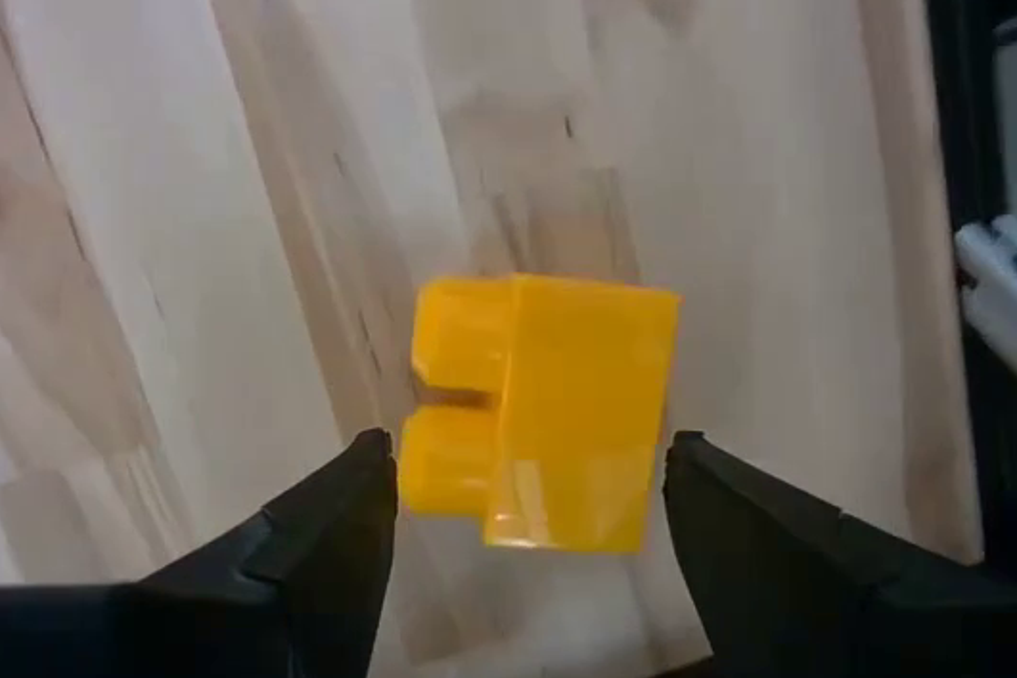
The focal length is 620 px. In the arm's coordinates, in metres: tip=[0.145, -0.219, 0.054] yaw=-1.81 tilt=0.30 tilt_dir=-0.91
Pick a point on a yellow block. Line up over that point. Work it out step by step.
Yellow block: at (541, 410)
Going straight down, the gripper lands at: (499, 422)
Offset right in the picture ≈ 0.009 m
Offset up in the picture ≈ 0.002 m
Picture right, in the arm's axes = (cos(yaw), sin(yaw)) = (cos(-1.81), sin(-1.81)) = (-0.237, -0.972)
Picture up, in the arm's axes = (-sin(yaw), cos(yaw)) = (0.972, -0.237)
Move = offset right * picture right + offset up * picture up = 0.009 * (-0.237, -0.972) + 0.002 * (0.972, -0.237) = (0.000, -0.009) m
Target = tip + move = (0.145, -0.219) + (0.000, -0.009) = (0.145, -0.228) m
Distance to move = sqrt(0.000^2 + (-0.009)^2) = 0.009 m
Already lined up (within 0.02 m)? 0.009 < 0.02, so yes
